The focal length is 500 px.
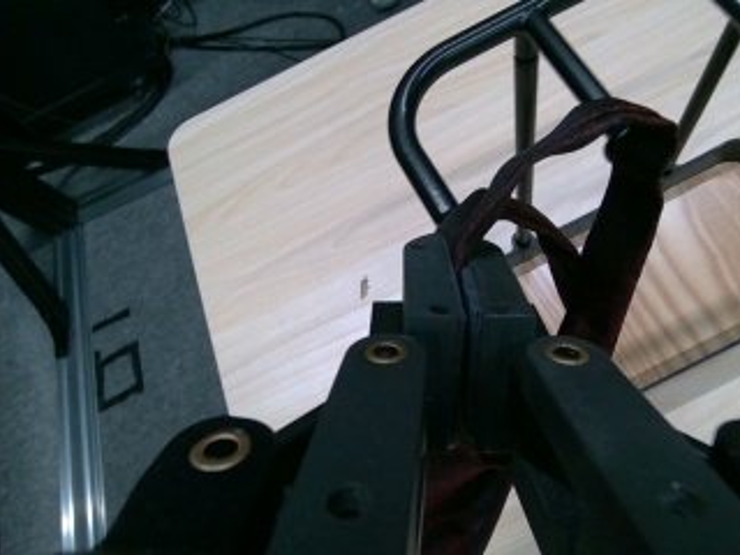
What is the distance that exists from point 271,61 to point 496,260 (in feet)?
4.74

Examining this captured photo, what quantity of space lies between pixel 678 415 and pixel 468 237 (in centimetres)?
21.5

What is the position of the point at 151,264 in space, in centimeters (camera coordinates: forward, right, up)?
(124.1, -51.9, 3.1)

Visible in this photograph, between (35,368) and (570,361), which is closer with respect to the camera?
(570,361)

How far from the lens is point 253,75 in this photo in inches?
54.64

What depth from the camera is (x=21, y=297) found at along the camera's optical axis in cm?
132.3

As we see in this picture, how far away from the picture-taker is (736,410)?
24.2 cm

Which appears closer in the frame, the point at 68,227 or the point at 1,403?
the point at 1,403

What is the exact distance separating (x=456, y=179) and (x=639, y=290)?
140 millimetres

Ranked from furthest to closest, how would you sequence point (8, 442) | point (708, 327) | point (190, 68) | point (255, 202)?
point (190, 68) → point (8, 442) → point (255, 202) → point (708, 327)

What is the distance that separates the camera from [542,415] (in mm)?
68

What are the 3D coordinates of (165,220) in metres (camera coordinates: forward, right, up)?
(1.282, -0.502, 0.140)

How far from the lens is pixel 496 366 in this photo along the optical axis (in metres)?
0.08

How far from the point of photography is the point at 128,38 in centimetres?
137.3

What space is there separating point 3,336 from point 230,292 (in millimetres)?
1225

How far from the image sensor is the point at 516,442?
0.267 feet

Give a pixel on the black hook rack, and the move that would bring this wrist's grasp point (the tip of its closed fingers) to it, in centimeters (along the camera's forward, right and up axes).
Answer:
[405,121], offset (2.9, -1.0, 5.0)

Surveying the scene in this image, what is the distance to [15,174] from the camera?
1.24 metres
